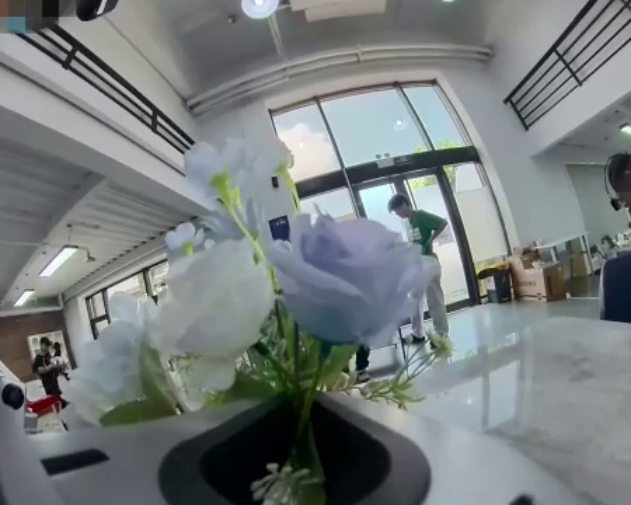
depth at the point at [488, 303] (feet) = 11
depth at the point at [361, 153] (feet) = 13
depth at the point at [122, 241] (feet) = 10
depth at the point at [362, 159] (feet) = 12
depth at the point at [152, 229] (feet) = 10
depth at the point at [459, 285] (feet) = 11
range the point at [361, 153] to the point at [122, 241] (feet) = 15
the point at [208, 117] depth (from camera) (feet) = 12
